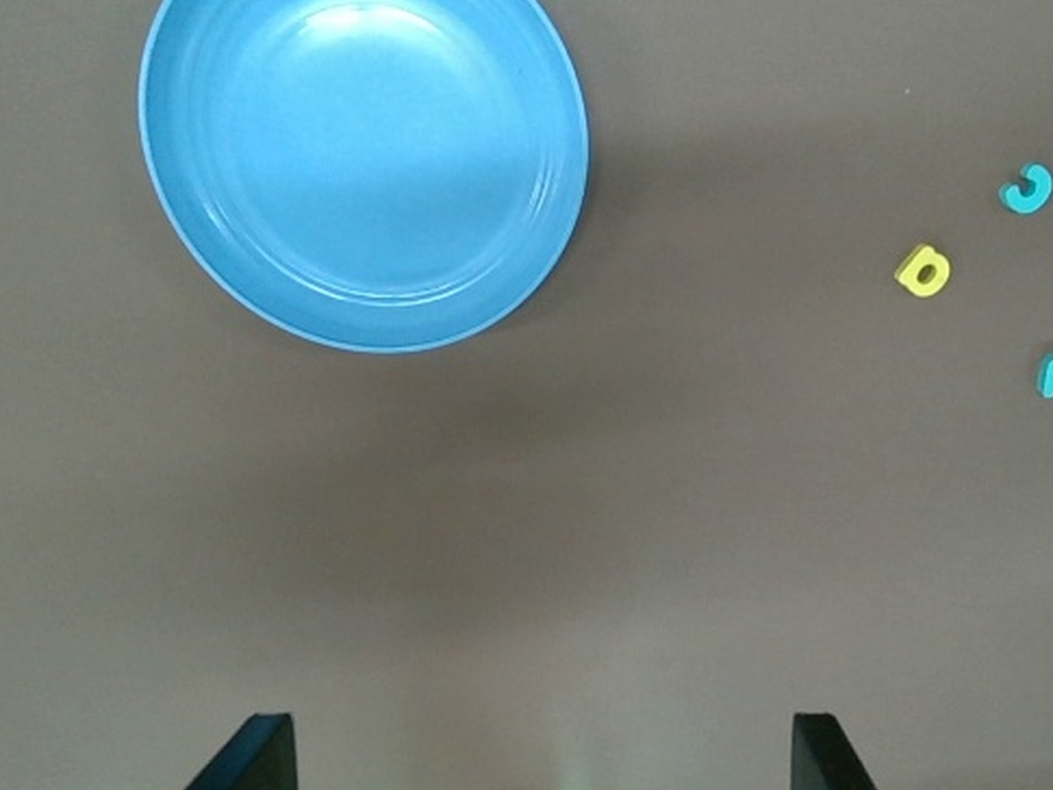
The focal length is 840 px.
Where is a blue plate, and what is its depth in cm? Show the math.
Pixel: (363, 122)
Opposite edges: (142, 125), (585, 125)
Apparent size = 585 - 142 = 443 px
Real size ≈ 19.4 cm
Distance from the camera = focal length × real size / apparent size = 840 × 19.4 / 443 = 36.8 cm
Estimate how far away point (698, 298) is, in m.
0.451
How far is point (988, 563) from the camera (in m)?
0.554
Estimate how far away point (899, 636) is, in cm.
57.5
